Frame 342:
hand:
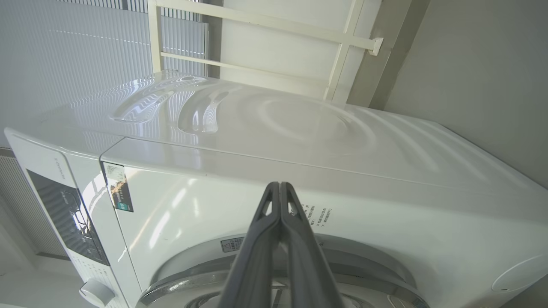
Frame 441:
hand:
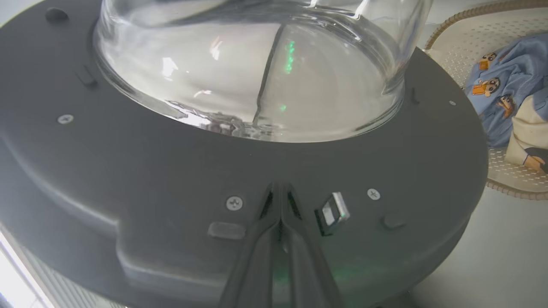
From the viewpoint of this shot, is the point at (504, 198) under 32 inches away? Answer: Yes
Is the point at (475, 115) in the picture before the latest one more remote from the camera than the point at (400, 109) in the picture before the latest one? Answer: No
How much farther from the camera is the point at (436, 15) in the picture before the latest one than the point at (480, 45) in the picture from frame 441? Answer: 15.5 inches
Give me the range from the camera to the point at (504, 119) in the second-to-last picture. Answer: Approximately 18.1 inches
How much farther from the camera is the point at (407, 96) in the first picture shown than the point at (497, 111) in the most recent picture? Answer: 18.4 inches
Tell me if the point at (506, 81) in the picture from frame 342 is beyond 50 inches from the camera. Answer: No
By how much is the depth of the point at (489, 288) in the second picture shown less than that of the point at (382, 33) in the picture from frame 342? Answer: 19.4 inches
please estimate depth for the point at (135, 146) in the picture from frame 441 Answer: Approximately 4.1 inches
